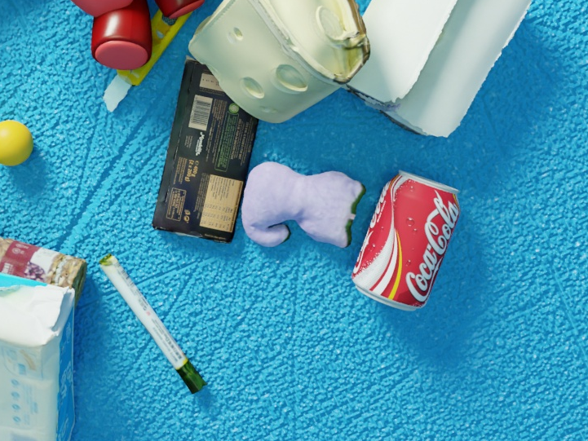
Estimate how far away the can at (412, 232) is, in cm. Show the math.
Opposite edges: (430, 179), (385, 304)
Physical size across the line of sight ~ 10.9 cm
Size in the image = sqrt((430 - 385)**2 + (304 - 179)**2) = 133 px
Focal length ~ 750 px
Distance from the camera = focal length * physical size / size in the image = 750 * 10.9 / 133 = 61.5 cm
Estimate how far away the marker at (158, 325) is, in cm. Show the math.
Opposite edges: (103, 257), (200, 389)
Physical size across the line of sight ~ 14.7 cm
Size in the image = sqrt((200 - 103)**2 + (389 - 257)**2) = 164 px
Distance from the camera = focal length * physical size / size in the image = 750 * 14.7 / 164 = 67.2 cm
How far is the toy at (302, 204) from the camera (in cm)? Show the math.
Opposite edges: (244, 192), (364, 192)
Physical size across the line of sight ~ 10.3 cm
Size in the image = 364 - 244 = 120 px
Distance from the camera = focal length * physical size / size in the image = 750 * 10.3 / 120 = 64.4 cm
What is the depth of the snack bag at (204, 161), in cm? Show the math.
Opposite edges: (204, 65), (170, 231)
Physical size across the line of sight ~ 14.8 cm
Size in the image = sqrt((204 - 170)**2 + (231 - 65)**2) = 169 px
Distance from the camera = focal length * physical size / size in the image = 750 * 14.8 / 169 = 65.7 cm
